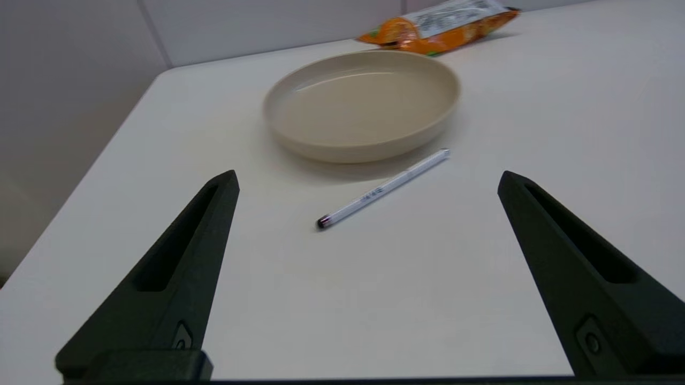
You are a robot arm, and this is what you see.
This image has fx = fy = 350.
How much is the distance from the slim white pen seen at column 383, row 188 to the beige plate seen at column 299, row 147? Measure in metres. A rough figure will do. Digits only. 0.08
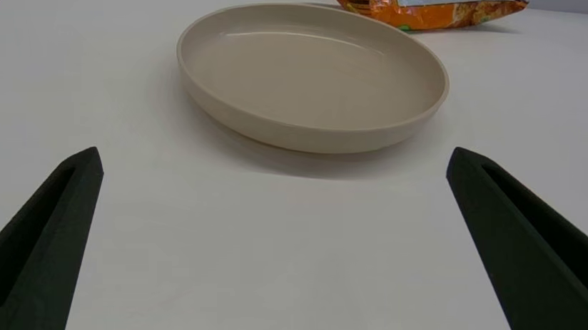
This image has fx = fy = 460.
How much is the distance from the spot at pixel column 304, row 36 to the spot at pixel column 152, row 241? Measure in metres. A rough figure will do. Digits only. 0.27
